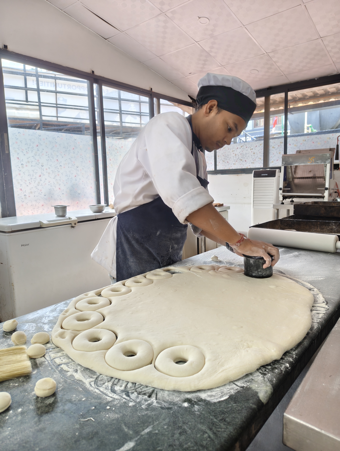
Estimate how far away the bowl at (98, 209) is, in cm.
297.3
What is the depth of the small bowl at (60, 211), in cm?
273.3
